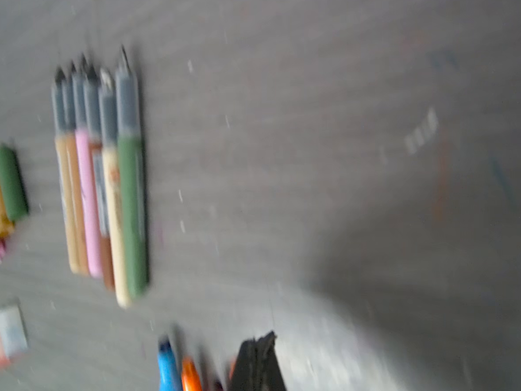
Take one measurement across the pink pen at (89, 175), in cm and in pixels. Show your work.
Actual size ≈ 12.8 cm
Edges: (83, 56), (95, 277)
Apparent size = √((95 - 83)² + (277 - 56)²) = 221 px
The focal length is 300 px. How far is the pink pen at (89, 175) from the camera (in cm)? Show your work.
Distance = focal length · actual size / apparent size = 300 · 12.8 / 221 = 17.4 cm
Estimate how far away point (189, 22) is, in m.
0.139
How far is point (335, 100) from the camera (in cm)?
10.5
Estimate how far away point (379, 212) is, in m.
0.099
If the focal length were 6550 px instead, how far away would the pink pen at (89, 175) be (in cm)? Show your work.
Distance = focal length · actual size / apparent size = 6550 · 12.8 / 221 = 379.4 cm
